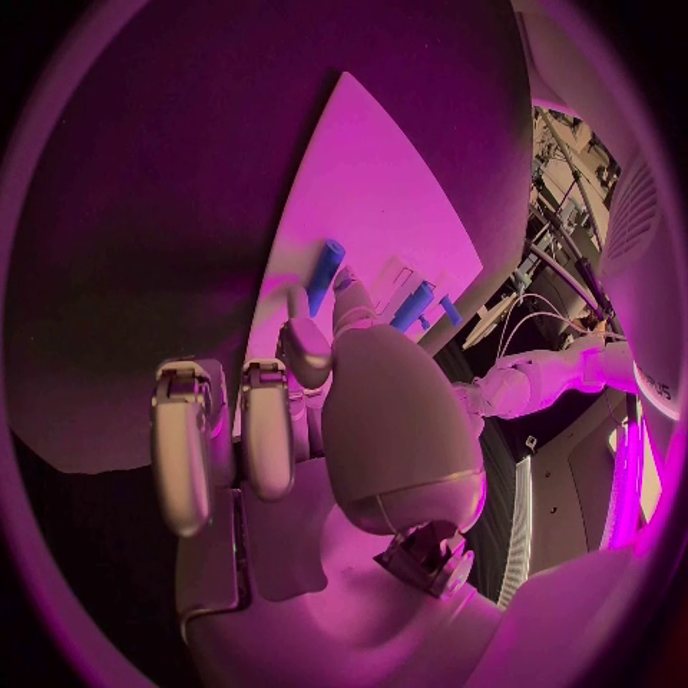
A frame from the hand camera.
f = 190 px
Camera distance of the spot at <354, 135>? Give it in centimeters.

Approx. 7.8 centimetres

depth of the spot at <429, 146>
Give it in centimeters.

Approx. 10.0 centimetres

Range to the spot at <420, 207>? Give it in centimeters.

Approx. 13.6 centimetres

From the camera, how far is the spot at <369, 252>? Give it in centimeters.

Approx. 14.8 centimetres

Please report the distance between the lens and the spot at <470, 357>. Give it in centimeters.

Approx. 236.4 centimetres

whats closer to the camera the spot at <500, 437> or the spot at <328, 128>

The spot at <328, 128>

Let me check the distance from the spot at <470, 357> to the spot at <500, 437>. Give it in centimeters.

Approx. 113.1 centimetres

